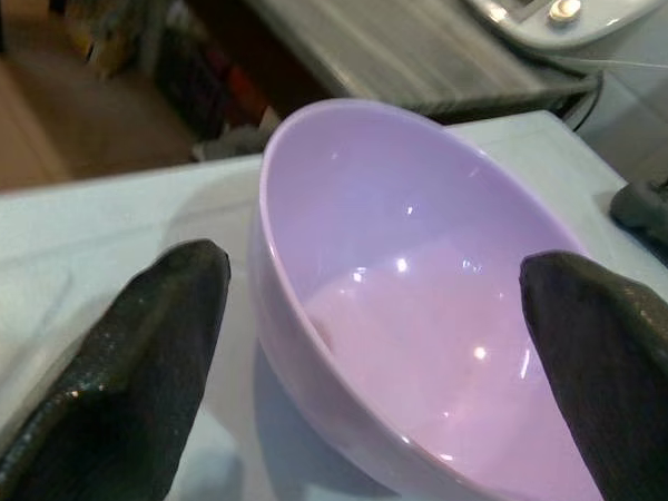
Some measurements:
Question: Distance of the surface at column 649, row 350 from the lens? Measure in mm. Roughly is fine.
Answer: I'd say 64 mm.

Question: I need to know which of the surface at column 49, row 139 and the surface at column 435, row 215 is farther from the camera.
Answer: The surface at column 49, row 139 is deeper.

Question: Estimate depth: the surface at column 106, row 290. Measure in mm. Roughly is fine.
Answer: Roughly 143 mm from the viewpoint.

Question: Say whether the surface at column 571, row 81 is located less than 1000 mm from the camera that shot this.
Answer: yes

Question: Tell me: the surface at column 423, row 105 or the surface at column 359, row 332, which is nearer the camera?
Answer: I'd say the surface at column 359, row 332.

Question: How far apart, point to point, are the surface at column 359, row 332 and the surface at column 571, row 81? Measure in mm. Roughly is fine.
Answer: Around 679 mm.

